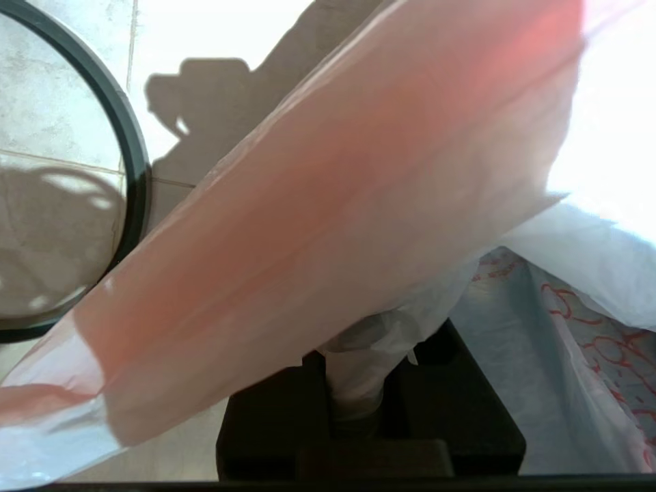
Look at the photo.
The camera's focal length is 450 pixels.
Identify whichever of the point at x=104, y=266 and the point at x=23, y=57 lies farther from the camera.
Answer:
point at x=104, y=266
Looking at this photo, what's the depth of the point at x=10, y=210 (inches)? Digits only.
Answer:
12.1
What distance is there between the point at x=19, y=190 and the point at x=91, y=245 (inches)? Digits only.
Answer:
2.4
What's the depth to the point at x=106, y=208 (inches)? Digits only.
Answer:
12.3
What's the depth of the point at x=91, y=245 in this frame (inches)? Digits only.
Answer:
12.5
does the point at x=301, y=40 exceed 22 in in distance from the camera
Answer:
no
